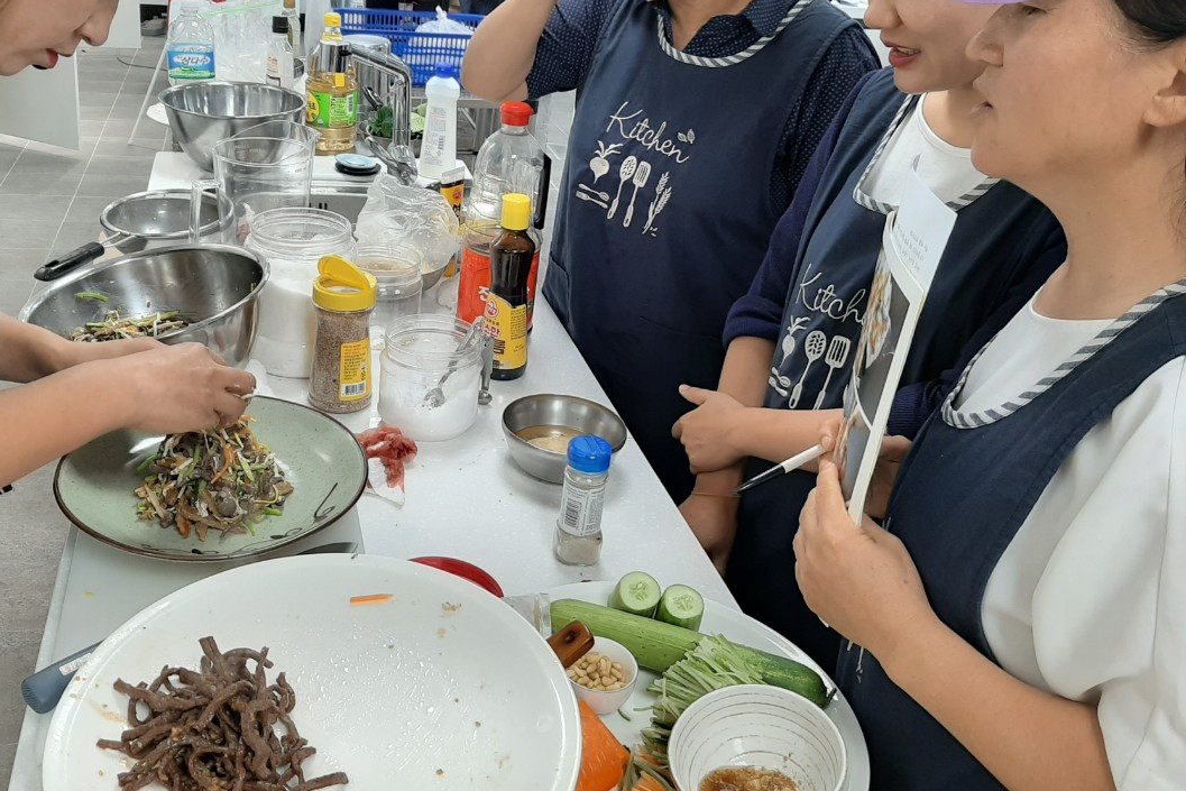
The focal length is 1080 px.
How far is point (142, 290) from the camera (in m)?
1.196
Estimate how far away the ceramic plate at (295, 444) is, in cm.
104.0
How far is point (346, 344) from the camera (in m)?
1.208
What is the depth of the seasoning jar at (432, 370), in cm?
123.8
